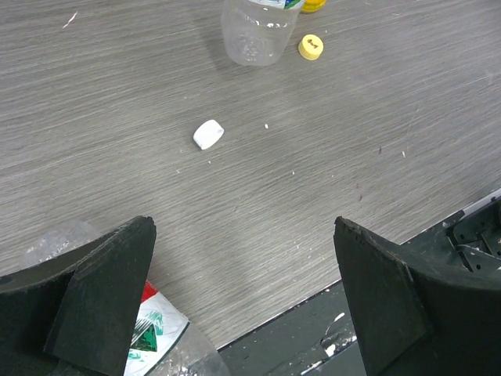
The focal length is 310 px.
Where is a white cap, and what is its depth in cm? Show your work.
Location: (208, 134)
Opposite edges: (197, 144), (218, 123)
Span in the image = √((218 − 197)² + (144 − 123)²) = 30 px
True span ≈ 3.1 cm
Distance from the camera = focal length × true span ÷ span in the image = 310 × 3.1 ÷ 30 = 32.0 cm
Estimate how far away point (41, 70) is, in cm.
30.6
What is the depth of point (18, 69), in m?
0.30
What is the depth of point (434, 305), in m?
0.07
